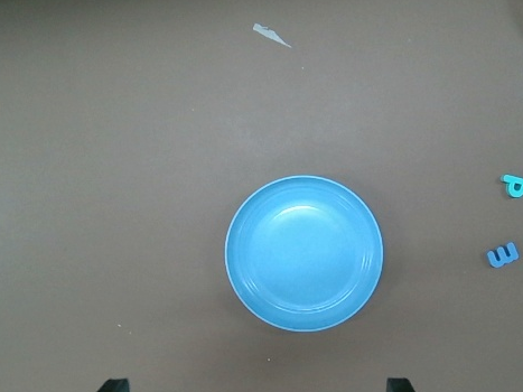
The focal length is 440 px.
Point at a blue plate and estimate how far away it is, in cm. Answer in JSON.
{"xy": [305, 252], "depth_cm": 55.9}
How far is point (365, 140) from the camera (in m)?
0.554
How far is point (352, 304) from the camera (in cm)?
54.8
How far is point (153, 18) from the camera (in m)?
0.550
